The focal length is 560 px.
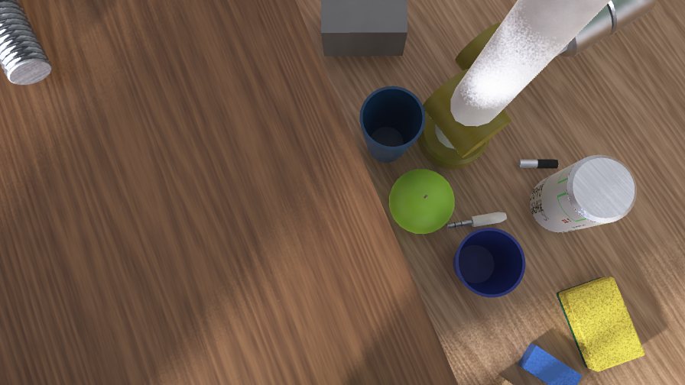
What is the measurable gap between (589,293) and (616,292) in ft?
0.097

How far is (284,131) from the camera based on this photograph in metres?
0.214

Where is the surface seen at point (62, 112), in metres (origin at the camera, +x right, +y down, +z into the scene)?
(-0.109, -0.031, 0.217)

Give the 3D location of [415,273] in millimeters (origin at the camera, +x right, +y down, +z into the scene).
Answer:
(84, 93, 638)

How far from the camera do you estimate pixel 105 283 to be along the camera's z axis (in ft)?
0.678

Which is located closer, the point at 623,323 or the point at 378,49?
the point at 623,323

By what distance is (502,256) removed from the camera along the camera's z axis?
608mm

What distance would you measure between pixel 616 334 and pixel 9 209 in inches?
23.07

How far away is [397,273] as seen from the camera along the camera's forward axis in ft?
0.672

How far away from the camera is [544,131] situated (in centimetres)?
66.0

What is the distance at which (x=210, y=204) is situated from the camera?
0.690 ft

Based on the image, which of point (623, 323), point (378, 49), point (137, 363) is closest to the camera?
point (137, 363)

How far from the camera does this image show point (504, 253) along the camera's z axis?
1.971ft

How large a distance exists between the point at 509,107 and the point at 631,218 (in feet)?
0.621

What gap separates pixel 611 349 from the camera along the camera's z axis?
0.592 m

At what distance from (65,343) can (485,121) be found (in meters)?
0.419

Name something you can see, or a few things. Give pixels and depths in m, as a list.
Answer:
- cup [489, 262]: 0.634 m
- block [364, 27]: 0.615 m

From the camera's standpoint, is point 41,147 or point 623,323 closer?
point 41,147
